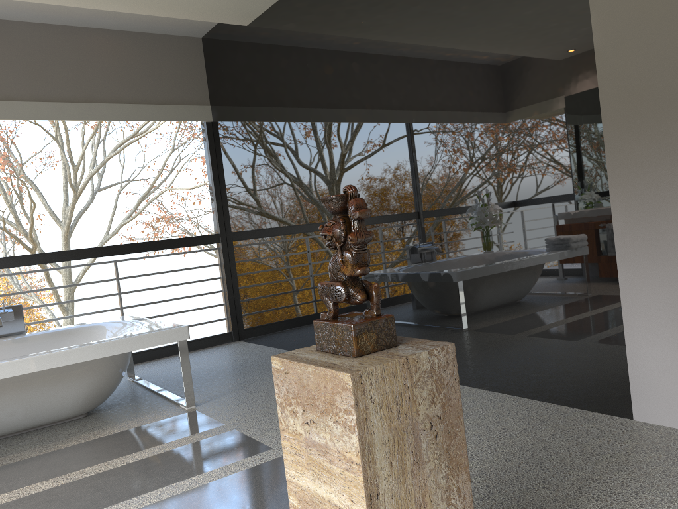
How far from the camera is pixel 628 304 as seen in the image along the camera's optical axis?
8.26ft

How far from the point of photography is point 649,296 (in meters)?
2.44

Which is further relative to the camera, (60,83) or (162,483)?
(60,83)

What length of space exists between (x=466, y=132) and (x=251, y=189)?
102 inches

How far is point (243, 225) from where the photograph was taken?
5.47m

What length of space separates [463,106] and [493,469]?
1836mm

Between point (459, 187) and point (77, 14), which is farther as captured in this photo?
point (77, 14)

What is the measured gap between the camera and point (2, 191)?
1455 cm

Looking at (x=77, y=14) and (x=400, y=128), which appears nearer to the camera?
(x=400, y=128)

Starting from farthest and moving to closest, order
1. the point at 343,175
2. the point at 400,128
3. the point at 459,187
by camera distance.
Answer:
the point at 343,175 > the point at 400,128 > the point at 459,187

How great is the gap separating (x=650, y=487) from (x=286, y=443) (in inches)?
52.6

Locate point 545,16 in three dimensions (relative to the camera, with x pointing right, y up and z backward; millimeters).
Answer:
(943, 1058, -2677)

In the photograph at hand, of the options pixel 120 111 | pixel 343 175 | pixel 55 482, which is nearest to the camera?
pixel 55 482

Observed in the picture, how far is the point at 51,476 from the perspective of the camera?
2733 millimetres

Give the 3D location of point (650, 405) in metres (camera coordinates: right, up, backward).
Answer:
(1.32, -0.66, -2.49)

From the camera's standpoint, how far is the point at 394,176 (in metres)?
3.65

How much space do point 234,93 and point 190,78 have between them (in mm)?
641

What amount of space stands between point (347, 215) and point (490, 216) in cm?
189

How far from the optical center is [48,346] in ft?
13.7

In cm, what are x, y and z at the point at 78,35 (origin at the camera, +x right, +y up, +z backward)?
(-226, 185, -510)

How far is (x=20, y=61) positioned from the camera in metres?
4.83

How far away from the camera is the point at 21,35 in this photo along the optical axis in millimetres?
4845

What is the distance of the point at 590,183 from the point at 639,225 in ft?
0.92
